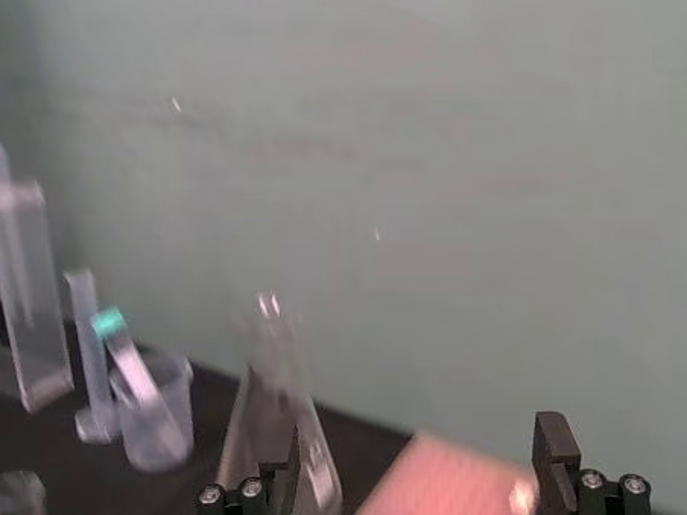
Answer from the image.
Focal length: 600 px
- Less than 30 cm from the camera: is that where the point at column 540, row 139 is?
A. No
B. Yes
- A
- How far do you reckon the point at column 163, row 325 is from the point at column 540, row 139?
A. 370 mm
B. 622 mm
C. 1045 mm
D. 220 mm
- B
